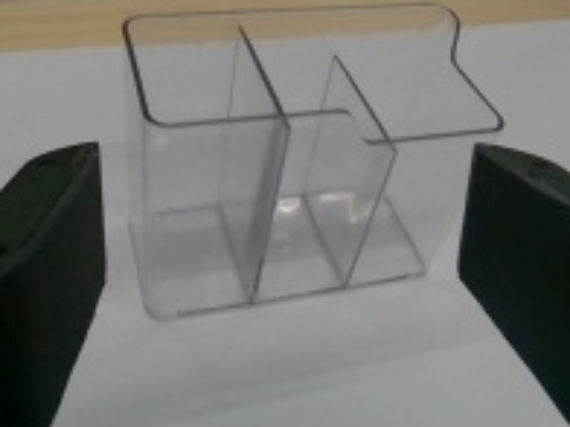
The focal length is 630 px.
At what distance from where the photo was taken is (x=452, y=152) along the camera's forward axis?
225 mm

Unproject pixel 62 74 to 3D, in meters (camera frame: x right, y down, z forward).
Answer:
(-0.127, -0.080, 0.348)

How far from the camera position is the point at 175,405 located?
229mm

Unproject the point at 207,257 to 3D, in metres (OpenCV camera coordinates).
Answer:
(-0.029, 0.016, 0.231)

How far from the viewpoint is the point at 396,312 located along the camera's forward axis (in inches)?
10.71

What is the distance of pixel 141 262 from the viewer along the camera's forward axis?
242mm

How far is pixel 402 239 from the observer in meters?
0.258

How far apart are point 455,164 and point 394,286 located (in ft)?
0.235

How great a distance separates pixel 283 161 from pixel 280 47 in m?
0.065

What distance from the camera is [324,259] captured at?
0.252m

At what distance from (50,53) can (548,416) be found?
0.313 meters

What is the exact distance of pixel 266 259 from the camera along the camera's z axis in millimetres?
241

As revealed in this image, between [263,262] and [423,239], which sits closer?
[263,262]

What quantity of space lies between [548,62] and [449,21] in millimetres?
211

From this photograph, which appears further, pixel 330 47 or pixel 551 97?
pixel 551 97

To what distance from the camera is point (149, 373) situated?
0.775 feet

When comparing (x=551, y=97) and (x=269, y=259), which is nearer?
(x=269, y=259)
